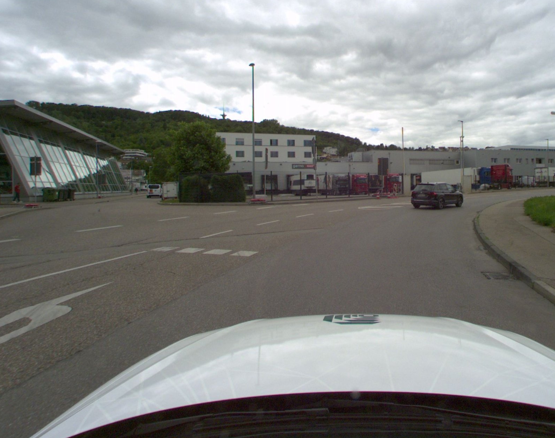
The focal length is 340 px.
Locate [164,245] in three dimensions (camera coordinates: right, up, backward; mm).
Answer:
(-2660, -614, -9286)

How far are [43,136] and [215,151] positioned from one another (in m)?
22.5

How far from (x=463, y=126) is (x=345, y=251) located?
4027 centimetres

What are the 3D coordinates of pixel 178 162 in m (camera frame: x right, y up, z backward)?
(-10.12, 6.13, -39.04)

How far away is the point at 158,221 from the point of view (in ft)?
48.2

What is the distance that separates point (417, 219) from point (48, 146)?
48.4 meters

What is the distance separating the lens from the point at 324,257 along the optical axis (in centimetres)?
718

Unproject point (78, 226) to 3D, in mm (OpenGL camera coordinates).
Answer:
(-6688, -182, -13627)

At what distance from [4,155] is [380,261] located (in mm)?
40617

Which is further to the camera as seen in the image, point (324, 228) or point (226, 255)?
point (324, 228)

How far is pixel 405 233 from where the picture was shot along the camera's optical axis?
33.6 feet

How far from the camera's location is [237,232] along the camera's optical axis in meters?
11.0

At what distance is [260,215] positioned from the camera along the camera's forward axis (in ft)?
52.5

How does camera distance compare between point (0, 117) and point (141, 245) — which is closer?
point (141, 245)

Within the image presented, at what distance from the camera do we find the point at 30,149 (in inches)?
1669

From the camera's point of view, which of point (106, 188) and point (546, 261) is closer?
point (546, 261)

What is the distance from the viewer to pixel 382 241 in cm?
902

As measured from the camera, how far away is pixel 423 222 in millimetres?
12798

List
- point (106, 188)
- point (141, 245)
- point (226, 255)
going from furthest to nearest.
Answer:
point (106, 188) > point (141, 245) > point (226, 255)

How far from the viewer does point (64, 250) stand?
9.11 meters

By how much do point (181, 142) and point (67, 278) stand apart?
34377mm

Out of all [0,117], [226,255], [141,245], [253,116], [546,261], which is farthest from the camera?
[0,117]

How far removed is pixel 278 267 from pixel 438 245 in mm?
4445
